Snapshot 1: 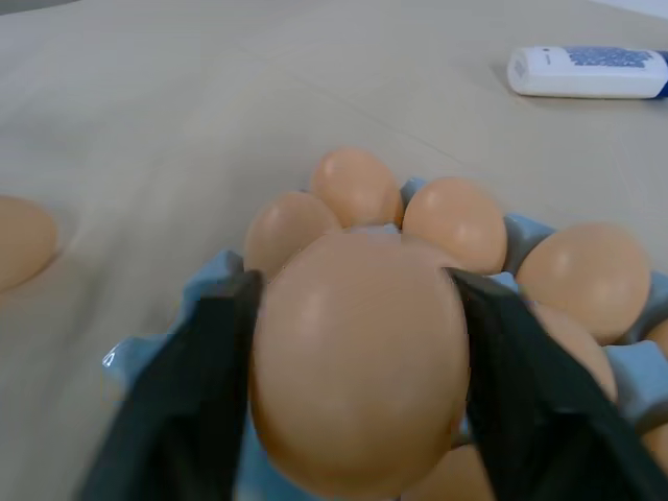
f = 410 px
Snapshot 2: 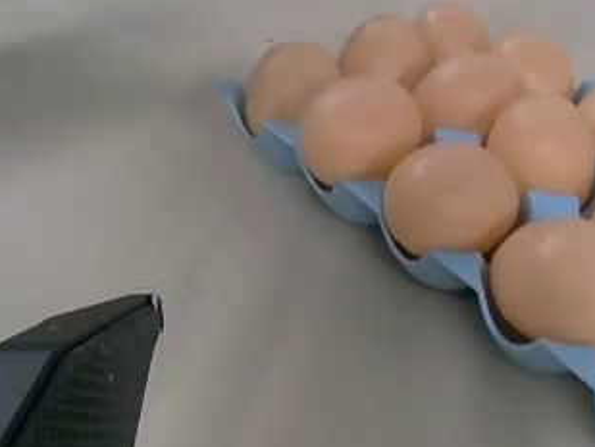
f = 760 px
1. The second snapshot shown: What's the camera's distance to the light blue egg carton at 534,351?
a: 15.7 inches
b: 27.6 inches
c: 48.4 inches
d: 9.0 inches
d
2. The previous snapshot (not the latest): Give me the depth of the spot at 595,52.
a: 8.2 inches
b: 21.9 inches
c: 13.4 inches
c
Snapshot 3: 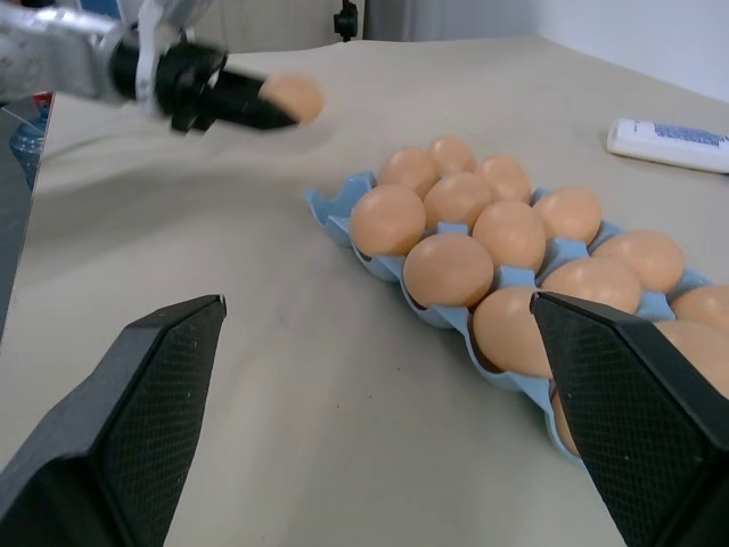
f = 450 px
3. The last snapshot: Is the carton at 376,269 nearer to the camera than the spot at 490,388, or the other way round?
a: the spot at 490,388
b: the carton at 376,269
a
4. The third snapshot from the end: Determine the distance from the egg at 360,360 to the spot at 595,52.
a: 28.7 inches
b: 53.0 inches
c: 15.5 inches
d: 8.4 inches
c
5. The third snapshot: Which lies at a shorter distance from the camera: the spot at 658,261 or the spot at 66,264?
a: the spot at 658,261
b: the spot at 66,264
a
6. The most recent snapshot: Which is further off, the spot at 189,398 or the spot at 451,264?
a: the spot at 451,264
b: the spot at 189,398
a
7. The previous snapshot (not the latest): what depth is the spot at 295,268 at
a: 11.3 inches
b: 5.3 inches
a
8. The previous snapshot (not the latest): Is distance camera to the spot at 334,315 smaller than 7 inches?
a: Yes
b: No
b
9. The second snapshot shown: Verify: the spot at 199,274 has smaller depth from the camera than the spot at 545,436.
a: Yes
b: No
b
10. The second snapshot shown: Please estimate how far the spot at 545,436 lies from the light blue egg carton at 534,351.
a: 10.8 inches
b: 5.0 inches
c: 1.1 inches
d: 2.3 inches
c
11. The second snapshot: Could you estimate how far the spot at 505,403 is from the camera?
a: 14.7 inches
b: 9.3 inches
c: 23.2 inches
b
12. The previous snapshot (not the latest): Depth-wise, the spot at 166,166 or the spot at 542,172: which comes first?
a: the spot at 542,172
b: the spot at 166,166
a
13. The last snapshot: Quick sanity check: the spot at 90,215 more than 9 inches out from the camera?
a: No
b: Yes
b
